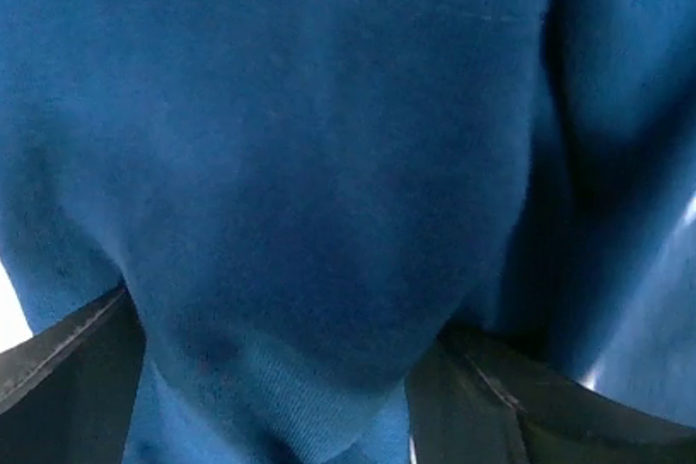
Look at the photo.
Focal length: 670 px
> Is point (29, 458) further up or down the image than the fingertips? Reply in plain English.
In the image, point (29, 458) appears further down.
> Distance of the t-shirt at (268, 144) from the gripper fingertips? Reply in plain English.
roughly 2 inches
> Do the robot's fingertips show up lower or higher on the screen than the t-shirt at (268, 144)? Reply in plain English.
In the photo, the robot's fingertips appear lower than the t-shirt at (268, 144).
